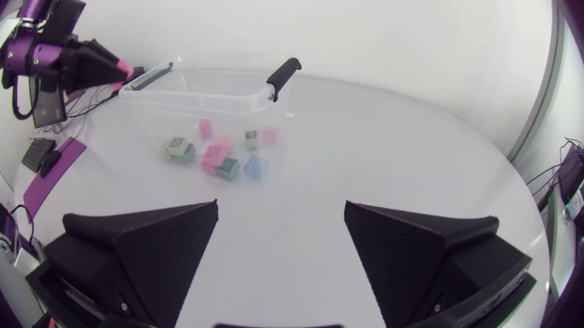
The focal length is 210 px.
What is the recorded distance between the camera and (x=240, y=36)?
672mm

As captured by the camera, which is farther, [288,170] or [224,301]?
[288,170]

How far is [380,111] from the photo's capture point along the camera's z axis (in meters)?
0.531

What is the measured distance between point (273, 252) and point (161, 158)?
313mm

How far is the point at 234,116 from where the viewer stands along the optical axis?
0.221m

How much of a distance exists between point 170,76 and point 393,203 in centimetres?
50.2

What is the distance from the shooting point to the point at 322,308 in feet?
0.651

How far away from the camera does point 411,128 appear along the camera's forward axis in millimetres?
474

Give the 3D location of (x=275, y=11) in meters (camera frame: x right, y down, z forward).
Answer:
(-0.029, -0.476, 0.577)

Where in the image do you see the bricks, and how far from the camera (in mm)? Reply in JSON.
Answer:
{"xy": [219, 157], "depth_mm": 321}

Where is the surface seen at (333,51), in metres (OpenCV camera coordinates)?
(0.165, -0.339, 0.617)

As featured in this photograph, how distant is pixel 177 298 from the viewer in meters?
0.058

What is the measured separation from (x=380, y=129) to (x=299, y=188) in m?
0.270

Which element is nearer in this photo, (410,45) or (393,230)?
(393,230)

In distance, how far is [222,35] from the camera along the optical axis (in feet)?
2.240

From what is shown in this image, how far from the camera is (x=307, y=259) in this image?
25.1 centimetres

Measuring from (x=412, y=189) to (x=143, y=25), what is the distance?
1241 mm

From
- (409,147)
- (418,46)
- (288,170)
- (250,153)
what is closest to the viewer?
(250,153)
